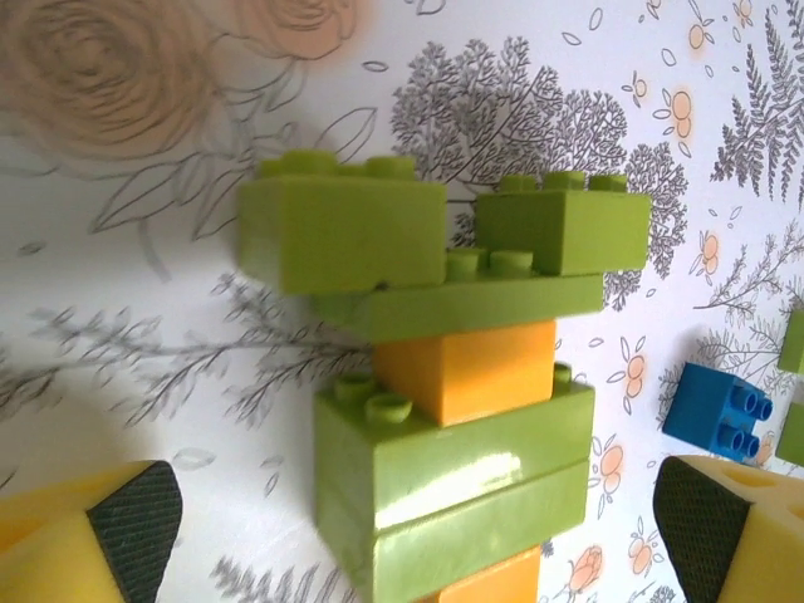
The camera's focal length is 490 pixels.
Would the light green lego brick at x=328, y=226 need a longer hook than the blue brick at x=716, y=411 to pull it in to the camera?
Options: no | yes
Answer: no
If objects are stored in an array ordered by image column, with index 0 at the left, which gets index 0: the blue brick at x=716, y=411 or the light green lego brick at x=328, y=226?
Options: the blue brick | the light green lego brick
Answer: the light green lego brick
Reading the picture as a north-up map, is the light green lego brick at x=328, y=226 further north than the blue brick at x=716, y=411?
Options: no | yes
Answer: yes
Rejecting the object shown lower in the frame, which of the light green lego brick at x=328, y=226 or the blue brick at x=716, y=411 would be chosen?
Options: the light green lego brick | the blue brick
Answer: the light green lego brick
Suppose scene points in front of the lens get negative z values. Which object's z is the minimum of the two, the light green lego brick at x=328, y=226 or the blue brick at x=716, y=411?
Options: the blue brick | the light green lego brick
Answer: the blue brick
